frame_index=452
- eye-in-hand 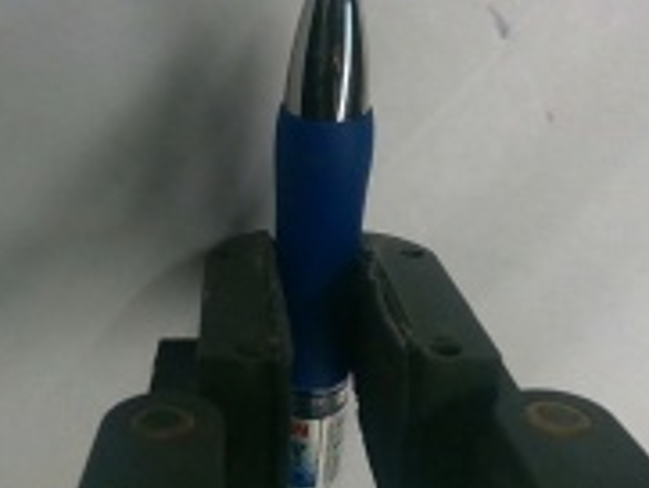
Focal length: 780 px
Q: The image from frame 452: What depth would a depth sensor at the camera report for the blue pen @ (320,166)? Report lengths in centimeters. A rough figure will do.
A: I'd estimate 9 cm.
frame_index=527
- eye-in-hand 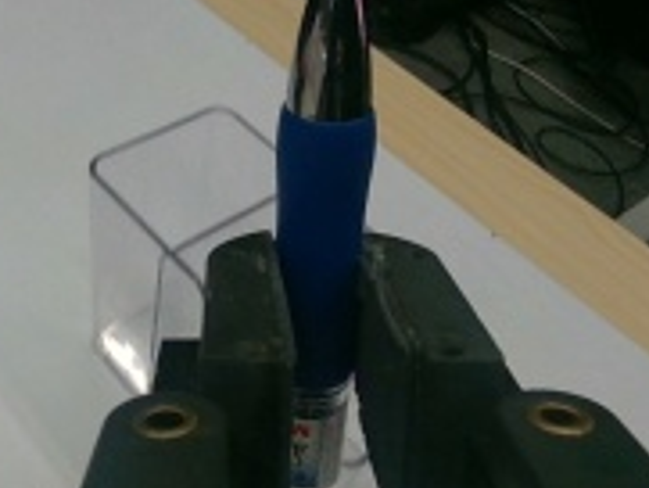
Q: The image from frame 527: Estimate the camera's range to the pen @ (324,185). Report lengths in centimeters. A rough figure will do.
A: The depth is 9 cm.
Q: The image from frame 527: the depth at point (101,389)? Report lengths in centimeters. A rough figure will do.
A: 31 cm.
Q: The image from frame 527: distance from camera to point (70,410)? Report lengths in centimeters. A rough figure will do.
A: Around 30 cm.
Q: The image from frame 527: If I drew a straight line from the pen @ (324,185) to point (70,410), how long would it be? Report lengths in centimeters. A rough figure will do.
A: About 24 cm, straight-line.
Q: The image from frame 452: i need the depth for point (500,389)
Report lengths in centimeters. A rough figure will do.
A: Close to 8 cm.
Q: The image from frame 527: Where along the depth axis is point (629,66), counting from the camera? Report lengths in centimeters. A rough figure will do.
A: Roughly 188 cm.
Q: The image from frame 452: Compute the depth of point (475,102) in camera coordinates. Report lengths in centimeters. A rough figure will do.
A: Close to 12 cm.
